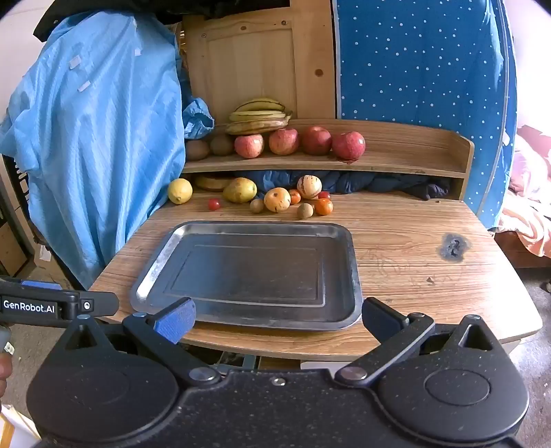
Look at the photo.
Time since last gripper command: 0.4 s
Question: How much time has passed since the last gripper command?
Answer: 0.4 seconds

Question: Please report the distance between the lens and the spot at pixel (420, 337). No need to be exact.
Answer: Maybe 7 cm.

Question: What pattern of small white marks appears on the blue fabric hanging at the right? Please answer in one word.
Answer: Dots

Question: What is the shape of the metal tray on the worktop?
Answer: The tray is rectangular with rounded corners.

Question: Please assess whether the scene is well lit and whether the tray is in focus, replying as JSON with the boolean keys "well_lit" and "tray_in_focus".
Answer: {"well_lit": true, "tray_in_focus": true}

